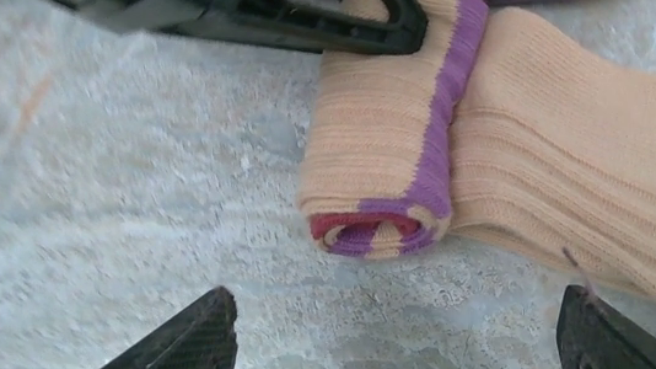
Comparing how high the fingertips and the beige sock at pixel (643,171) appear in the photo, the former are lower.
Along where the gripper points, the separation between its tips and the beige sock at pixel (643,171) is 0.06 m.
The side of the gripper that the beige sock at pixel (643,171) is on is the right.
